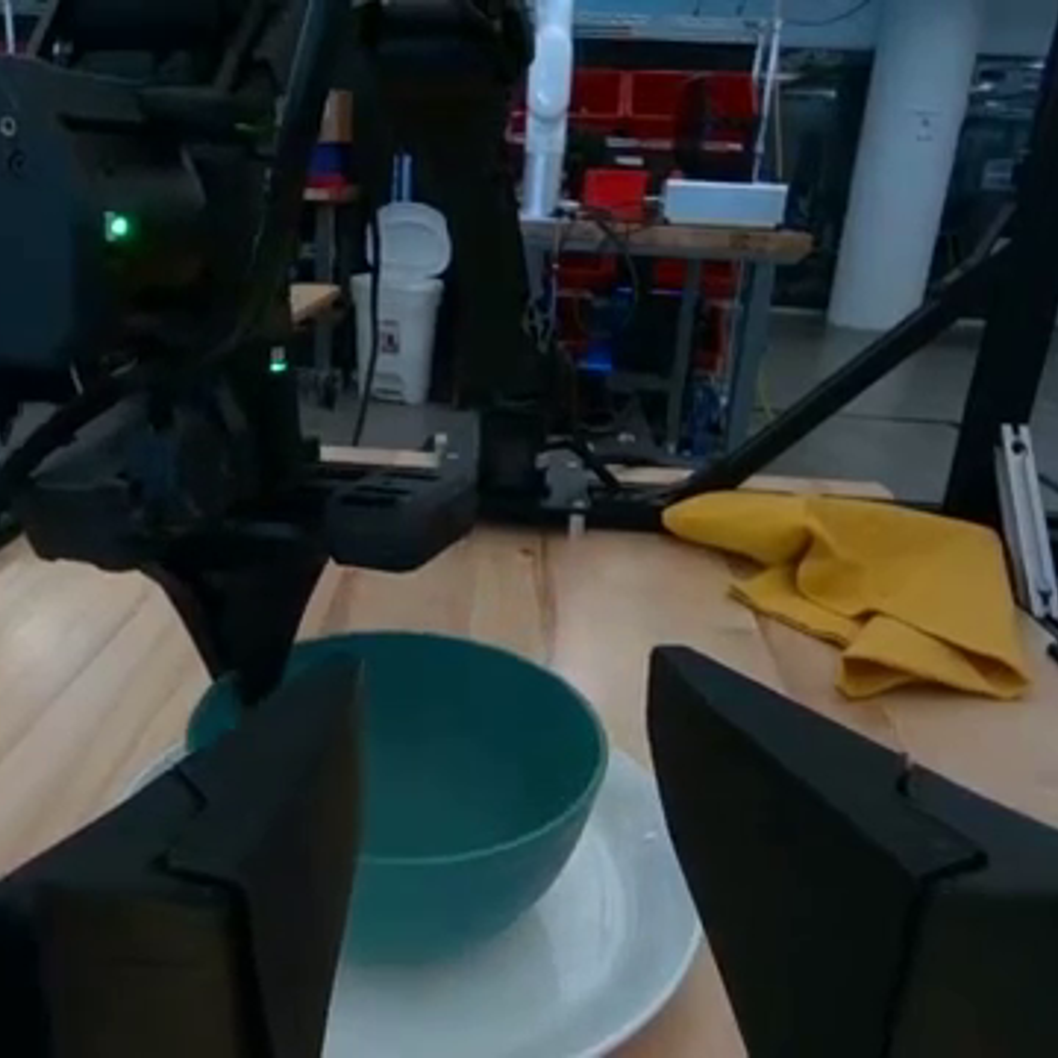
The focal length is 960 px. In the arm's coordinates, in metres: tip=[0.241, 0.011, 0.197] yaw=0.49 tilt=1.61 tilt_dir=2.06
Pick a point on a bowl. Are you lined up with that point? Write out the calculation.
Bowl: pixel (439, 771)
Going straight down, the gripper lands: below the picture
Error right in the picture ~ 0.003 m
Error up in the picture ~ 0.257 m
Picture right, in the arm's axes = (cos(yaw), sin(yaw)) = (cos(0.49), sin(0.49)) = (0.882, 0.471)
Picture up, in the arm's axes = (-sin(yaw), cos(yaw)) = (-0.471, 0.882)
Move = error right * picture right + error up * picture up = 0.003 * (0.882, 0.471) + 0.257 * (-0.471, 0.882) = (-0.118, 0.228) m
New position = tip + move = (0.241, 0.011) + (-0.118, 0.228) = (0.123, 0.239) m
Length of the move = sqrt((-0.118)**2 + 0.228**2) = 0.257 m
Lined up (within 0.02 m)? 0.257 >= 0.02, so no
